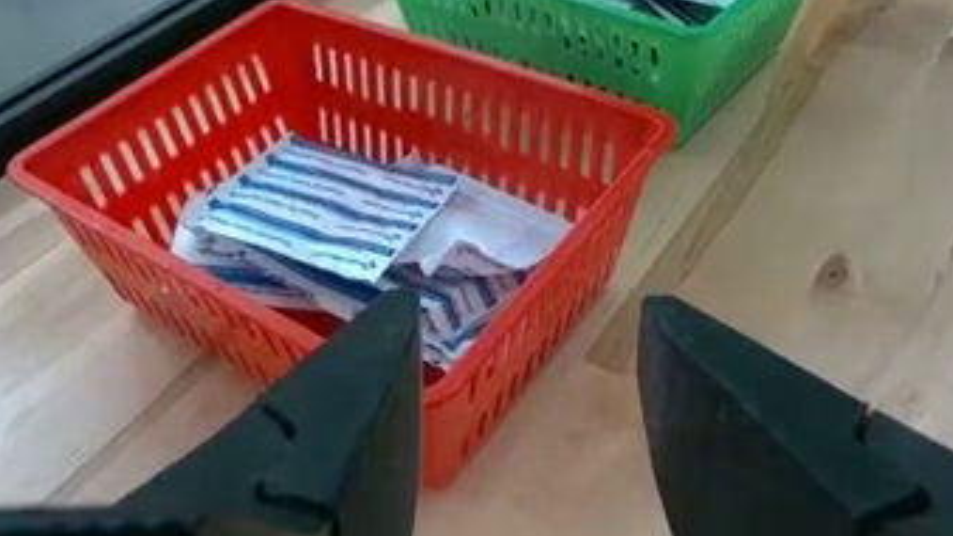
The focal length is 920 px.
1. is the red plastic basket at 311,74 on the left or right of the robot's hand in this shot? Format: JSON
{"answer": "left"}
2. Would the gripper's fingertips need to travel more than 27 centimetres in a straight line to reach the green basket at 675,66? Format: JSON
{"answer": false}
